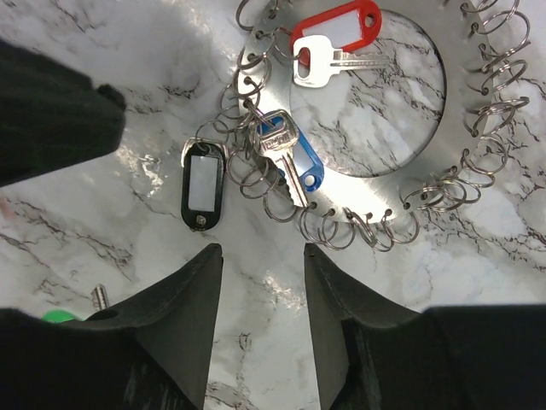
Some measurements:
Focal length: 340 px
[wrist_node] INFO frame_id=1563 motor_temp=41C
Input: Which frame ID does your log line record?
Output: Frame ID 1563
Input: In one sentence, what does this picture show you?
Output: It shows a large metal ring with wire loops, keys and colored tags on a marbled surface, seen past dark gripper fingers.
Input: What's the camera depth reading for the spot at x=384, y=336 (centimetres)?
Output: The camera is 4.2 cm from the spot at x=384, y=336.
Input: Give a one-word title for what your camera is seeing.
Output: Keys
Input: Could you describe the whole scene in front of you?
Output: I'm looking down at a marbled white surface with a flat metal ring that has many small wire loops threaded around its edge. Two silver keys and red, blue and black tags lie on or beside the ring. Dark gripper fingers show at the bottom, another dark shape comes in from the left, and a bit of something green is at the lower left.
